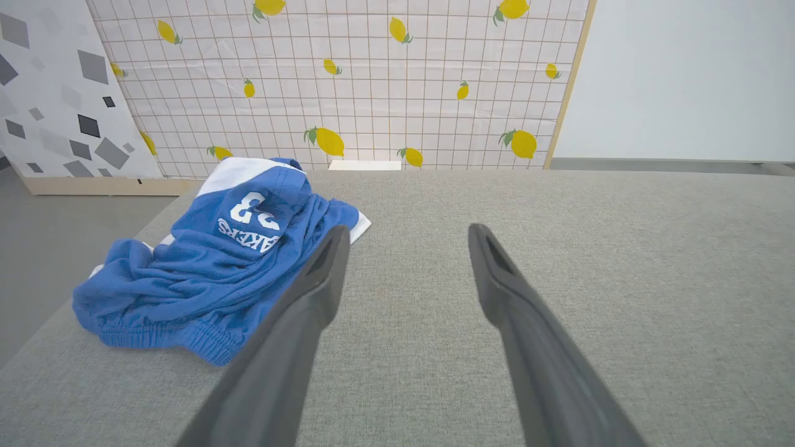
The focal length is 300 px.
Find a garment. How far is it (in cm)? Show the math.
Position in the image: (186, 293)
Opposite edges: (125, 346), (304, 174)
Span in the image = sqrt((304 - 125)^2 + (346 - 174)^2) = 248 px
True span: about 17.4 cm
Depth = focal length * true span / span in the image = 300 * 17.4 / 248 = 21.0 cm
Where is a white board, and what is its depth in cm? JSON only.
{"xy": [683, 95], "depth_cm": 99.0}
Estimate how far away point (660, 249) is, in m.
0.28
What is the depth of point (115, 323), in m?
0.20
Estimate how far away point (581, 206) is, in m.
0.34
